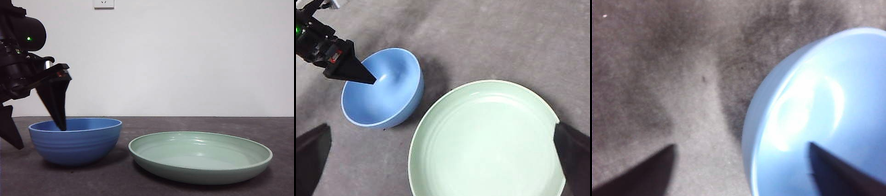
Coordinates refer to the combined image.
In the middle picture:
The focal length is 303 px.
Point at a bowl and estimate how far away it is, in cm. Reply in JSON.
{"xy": [386, 91], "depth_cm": 50.1}
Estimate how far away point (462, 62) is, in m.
0.492
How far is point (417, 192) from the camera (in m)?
0.377
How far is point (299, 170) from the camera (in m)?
0.099
